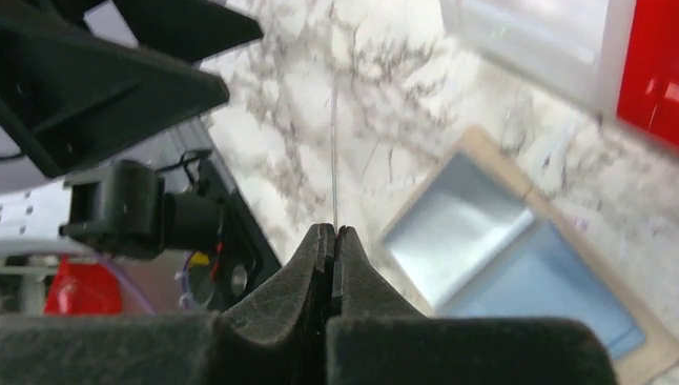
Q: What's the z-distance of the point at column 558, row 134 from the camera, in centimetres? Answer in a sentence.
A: The range from the camera to the point at column 558, row 134 is 24.2 centimetres.
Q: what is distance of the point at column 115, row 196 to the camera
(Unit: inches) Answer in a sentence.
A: In this image, the depth of the point at column 115, row 196 is roughly 16.6 inches.
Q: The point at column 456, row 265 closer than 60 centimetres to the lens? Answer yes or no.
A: yes
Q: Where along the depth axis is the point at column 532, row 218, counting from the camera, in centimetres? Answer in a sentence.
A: The depth of the point at column 532, row 218 is 24.6 centimetres.
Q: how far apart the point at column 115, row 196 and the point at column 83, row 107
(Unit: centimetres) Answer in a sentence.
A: distance from the point at column 115, row 196 to the point at column 83, row 107 is roughly 25.0 centimetres
